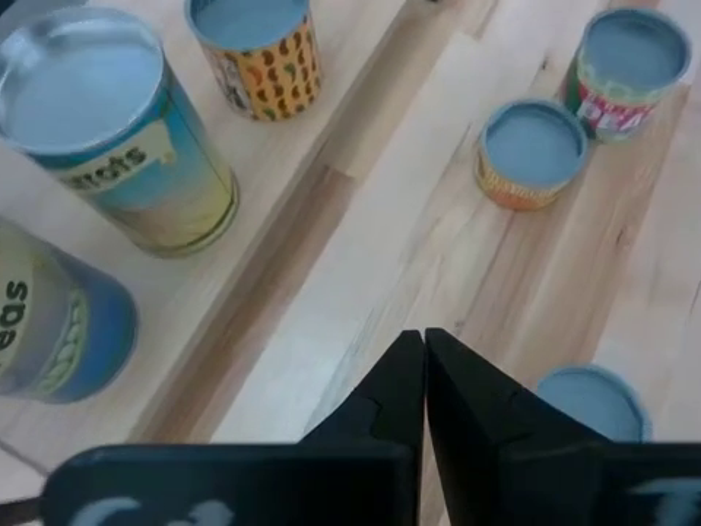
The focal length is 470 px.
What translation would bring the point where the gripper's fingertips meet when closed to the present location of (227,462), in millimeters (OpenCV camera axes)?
(-26, -6, -73)

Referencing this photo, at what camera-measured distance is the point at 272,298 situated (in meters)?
0.30

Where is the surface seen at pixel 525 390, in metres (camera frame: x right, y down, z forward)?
(0.028, 0.020, 0.073)

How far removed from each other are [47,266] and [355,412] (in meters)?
0.17

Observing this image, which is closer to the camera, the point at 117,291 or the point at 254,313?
the point at 117,291

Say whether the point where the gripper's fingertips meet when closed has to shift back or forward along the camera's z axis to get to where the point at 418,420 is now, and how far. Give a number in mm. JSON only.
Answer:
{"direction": "back", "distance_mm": 43}

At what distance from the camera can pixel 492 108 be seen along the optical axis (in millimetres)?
338

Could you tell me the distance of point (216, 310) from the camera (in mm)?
256

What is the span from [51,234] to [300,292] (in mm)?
141

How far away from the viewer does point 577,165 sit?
0.918 ft

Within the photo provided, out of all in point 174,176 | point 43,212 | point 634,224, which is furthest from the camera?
point 634,224

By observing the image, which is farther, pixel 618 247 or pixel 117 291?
pixel 618 247

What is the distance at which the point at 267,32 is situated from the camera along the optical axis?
0.24m

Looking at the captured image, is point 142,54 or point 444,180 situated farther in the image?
point 444,180

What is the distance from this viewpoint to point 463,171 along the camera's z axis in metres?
0.32

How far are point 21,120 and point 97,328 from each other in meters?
0.09

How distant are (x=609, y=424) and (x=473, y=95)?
237mm

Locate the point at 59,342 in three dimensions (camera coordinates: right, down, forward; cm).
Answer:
(-11.6, 3.2, 19.4)

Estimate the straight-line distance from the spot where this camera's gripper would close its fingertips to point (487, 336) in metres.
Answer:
0.19

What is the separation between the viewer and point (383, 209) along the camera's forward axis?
12.41 inches

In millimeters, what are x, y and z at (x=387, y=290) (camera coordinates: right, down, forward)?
(24, 17, 296)

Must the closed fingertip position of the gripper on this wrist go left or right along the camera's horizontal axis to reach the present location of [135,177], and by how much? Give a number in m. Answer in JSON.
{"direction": "left", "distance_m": 0.102}

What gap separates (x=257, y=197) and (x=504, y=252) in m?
0.16

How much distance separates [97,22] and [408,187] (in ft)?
0.64

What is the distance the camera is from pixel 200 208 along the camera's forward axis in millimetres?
236

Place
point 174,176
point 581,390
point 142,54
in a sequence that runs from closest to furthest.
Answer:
point 142,54 → point 174,176 → point 581,390

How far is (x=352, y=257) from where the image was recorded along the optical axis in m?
0.30
